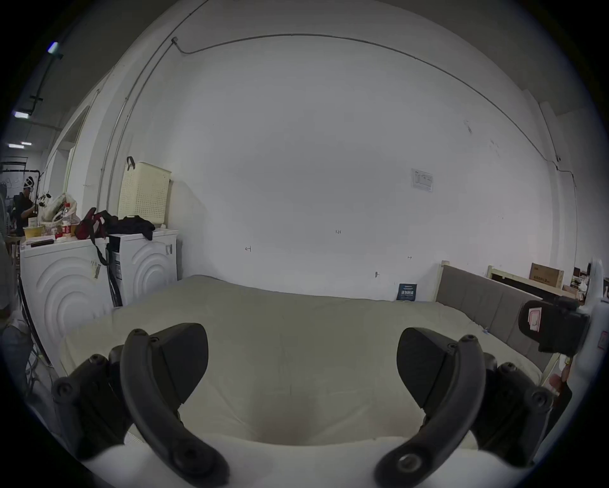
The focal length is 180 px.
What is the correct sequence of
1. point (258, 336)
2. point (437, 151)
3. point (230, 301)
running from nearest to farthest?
1. point (258, 336)
2. point (230, 301)
3. point (437, 151)

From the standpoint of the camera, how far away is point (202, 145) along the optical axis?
4.064ft

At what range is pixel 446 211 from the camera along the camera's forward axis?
1.223 meters

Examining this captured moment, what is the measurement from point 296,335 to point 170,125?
2.133 metres

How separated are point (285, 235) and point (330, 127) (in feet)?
3.015

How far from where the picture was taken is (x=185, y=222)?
51.20 inches

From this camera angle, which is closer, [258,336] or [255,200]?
[258,336]

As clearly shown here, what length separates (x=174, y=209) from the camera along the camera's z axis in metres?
1.290

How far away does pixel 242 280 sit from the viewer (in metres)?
1.318

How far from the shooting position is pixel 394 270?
4.198ft

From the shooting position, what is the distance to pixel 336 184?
4.075 ft

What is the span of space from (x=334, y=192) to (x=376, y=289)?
80.2cm

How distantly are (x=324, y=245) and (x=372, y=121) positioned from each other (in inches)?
43.29

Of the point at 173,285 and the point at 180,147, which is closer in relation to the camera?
the point at 173,285

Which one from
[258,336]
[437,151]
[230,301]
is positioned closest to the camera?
[258,336]

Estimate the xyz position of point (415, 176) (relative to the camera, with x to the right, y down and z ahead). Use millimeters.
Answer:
(890, -552, 1213)

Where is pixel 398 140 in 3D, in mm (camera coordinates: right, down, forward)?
(770, -855, 1193)

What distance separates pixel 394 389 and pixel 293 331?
19.11 inches

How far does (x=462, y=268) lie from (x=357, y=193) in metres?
1.243

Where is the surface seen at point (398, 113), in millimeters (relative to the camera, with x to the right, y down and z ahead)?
(829, -1162, 1168)

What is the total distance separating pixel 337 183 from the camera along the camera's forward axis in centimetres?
124.1

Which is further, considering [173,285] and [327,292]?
[327,292]

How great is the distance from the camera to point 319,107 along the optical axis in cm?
119.0
